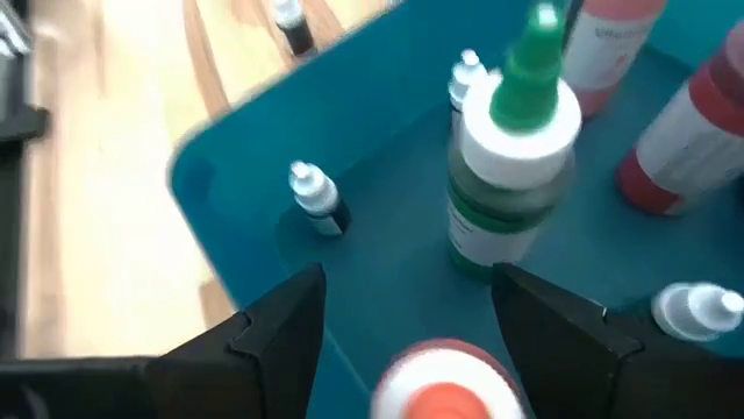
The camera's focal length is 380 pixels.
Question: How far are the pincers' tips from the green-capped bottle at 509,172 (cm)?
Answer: That's about 4.0 cm.

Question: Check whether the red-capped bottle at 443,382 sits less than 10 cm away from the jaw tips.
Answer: yep

